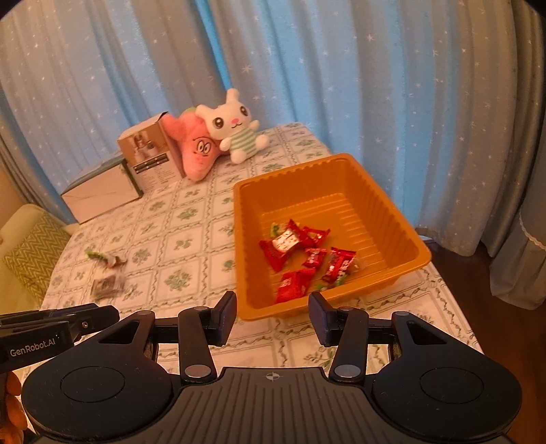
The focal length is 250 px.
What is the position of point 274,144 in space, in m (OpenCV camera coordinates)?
(0.007, -0.251, 0.672)

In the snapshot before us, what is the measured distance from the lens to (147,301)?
0.38m

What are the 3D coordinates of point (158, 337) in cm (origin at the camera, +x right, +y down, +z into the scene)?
(-4.2, 3.7, 8.3)

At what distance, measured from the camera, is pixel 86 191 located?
1.999ft

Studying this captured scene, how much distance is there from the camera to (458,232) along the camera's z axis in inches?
39.40

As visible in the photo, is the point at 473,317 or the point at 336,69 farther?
the point at 473,317

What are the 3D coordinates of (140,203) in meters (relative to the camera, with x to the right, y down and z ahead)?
(-0.361, -0.090, 0.637)

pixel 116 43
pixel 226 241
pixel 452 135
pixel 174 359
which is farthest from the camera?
pixel 452 135

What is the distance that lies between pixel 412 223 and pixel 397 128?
53.7 cm

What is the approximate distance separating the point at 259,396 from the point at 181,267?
0.40 metres

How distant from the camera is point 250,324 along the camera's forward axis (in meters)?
0.31

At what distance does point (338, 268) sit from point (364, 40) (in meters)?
0.72

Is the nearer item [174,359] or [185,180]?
[174,359]

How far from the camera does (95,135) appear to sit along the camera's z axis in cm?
84.7

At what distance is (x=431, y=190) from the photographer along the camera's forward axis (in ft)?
3.20

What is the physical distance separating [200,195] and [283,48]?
531 millimetres

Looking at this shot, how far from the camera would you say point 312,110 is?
31.31 inches

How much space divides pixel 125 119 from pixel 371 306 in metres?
1.06

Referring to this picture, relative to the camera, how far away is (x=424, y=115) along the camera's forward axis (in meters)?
0.74

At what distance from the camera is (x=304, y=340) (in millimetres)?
277

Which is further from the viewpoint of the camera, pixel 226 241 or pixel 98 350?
pixel 226 241

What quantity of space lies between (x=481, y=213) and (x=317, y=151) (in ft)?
2.88

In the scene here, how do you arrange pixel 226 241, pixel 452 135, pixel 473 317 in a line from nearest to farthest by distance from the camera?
1. pixel 226 241
2. pixel 452 135
3. pixel 473 317
